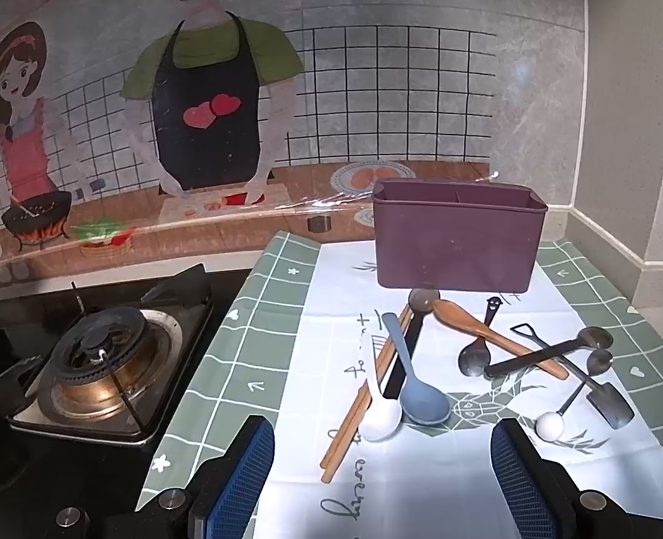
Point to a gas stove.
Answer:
[99, 359]

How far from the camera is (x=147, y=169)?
1.736 ft

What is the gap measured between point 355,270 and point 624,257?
342 millimetres

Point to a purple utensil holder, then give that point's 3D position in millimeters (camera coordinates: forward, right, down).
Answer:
[458,240], at (390, 133, -33)

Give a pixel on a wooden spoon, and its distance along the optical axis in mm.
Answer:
(496, 337), 324 mm

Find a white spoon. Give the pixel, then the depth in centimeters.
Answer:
(379,418), 26.6 centimeters

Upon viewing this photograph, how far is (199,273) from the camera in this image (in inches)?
15.85

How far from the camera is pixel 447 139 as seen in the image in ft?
1.624

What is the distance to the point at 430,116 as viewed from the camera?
0.482m

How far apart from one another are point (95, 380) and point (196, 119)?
37.1cm

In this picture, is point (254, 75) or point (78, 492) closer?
point (78, 492)

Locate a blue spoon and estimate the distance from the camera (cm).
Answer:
(420, 397), 27.7 cm

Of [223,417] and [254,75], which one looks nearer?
[223,417]

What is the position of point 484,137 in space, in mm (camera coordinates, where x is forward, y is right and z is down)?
(488, 207, -192)

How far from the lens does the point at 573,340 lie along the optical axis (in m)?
0.316

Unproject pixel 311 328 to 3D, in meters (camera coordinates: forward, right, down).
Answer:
(0.374, -0.020, 0.058)

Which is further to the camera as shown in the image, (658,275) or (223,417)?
(658,275)

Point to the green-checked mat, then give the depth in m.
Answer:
(229,372), 0.314 m

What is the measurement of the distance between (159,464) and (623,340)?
0.433 m

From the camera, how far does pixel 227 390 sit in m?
0.294

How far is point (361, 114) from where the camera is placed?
488mm

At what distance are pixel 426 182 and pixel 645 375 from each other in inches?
12.74

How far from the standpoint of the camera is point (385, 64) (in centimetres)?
45.4
